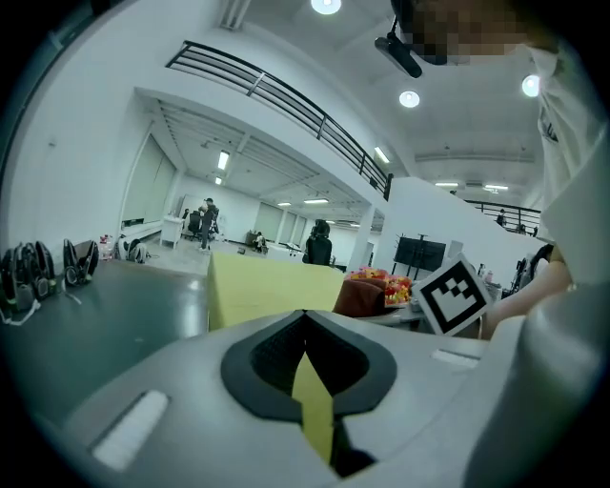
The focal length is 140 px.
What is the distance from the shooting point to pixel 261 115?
1.69m

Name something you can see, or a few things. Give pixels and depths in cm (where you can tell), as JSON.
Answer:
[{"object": "mat", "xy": [272, 291]}, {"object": "cloth", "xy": [359, 296], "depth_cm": 19.1}]

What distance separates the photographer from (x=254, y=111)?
1.61 meters

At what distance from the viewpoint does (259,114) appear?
1670mm

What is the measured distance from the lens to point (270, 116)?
175.2 cm

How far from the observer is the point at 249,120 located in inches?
64.28

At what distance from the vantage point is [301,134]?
2.09 meters

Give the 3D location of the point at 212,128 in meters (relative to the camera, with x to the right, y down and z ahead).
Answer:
(-1.814, -2.225, 2.099)

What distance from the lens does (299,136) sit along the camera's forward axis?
2086 millimetres

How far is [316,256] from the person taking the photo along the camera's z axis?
1597 millimetres

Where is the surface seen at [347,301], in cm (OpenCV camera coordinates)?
(6.3, 9.0, 20.0)
